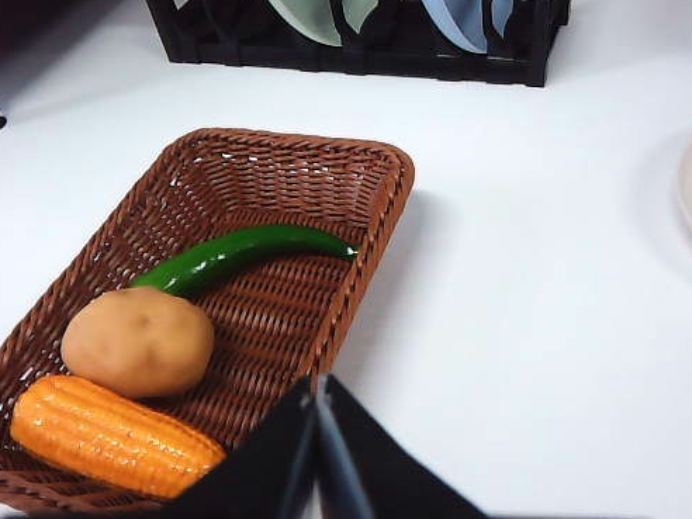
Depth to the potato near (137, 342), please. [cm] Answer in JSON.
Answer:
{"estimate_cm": 33.8}
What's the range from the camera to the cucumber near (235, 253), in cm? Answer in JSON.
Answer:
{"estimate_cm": 42.2}
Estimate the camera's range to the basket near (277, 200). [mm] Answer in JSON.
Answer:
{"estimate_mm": 481}
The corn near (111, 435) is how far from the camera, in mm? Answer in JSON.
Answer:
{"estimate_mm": 316}
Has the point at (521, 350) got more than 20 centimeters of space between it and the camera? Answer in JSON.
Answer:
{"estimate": true}
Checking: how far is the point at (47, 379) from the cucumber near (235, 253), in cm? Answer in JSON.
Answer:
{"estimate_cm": 13.9}
